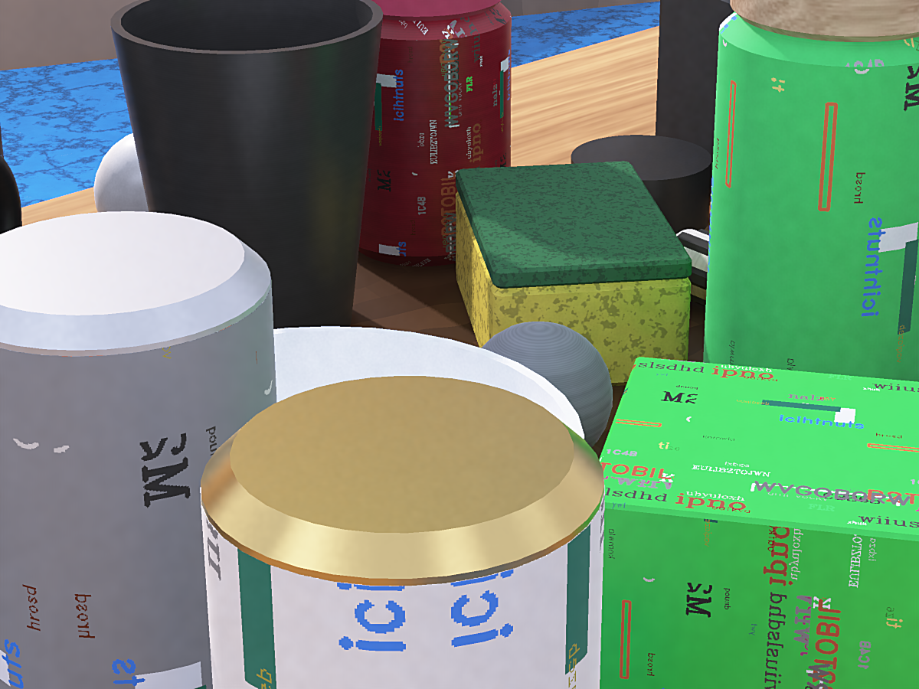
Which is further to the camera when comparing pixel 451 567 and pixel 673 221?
pixel 673 221

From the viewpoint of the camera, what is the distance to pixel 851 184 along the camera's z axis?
0.513 m

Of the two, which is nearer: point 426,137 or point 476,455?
point 476,455

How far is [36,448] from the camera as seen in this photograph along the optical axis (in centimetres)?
31.2

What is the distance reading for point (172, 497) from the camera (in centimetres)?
31.7

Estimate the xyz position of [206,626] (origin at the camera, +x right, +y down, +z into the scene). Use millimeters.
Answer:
(-41, 46, 330)

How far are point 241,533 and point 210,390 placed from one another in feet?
0.218

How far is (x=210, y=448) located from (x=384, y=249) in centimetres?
36.1

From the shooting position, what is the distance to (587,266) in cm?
57.7

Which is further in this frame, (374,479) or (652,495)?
(652,495)

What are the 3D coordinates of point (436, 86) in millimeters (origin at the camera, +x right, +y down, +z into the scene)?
(-7, -83, 650)

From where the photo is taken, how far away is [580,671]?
0.264 m

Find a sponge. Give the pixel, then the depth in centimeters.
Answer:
(573, 259), 58.1 centimeters

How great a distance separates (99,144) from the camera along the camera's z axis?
11.521 ft

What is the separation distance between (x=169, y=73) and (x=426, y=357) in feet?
0.391

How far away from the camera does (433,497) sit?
253mm

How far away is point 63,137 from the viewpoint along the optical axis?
3.547 meters

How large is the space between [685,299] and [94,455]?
301 mm
